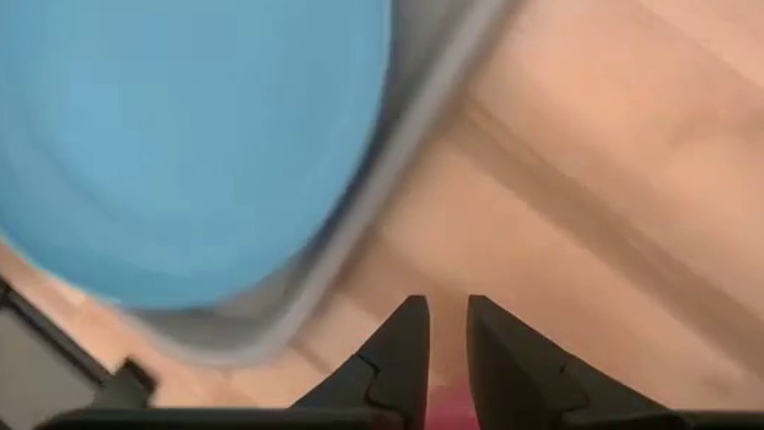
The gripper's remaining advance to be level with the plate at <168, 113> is 147 millimeters.
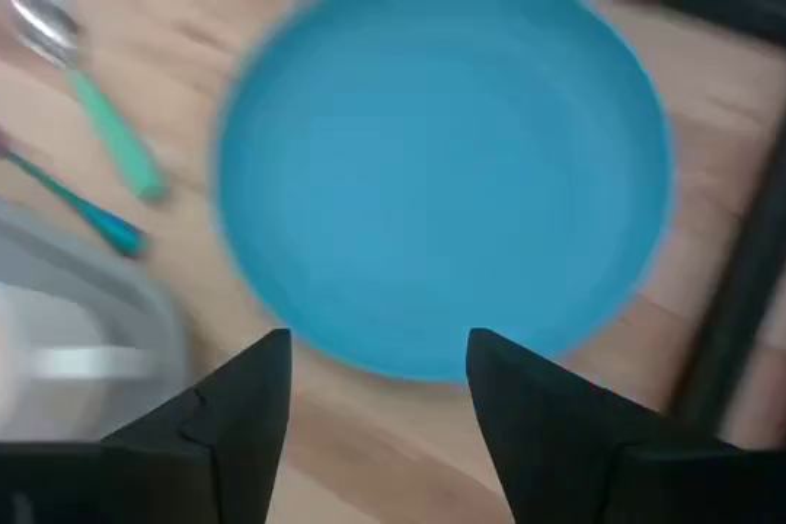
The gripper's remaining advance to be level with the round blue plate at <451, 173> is 211 millimeters.
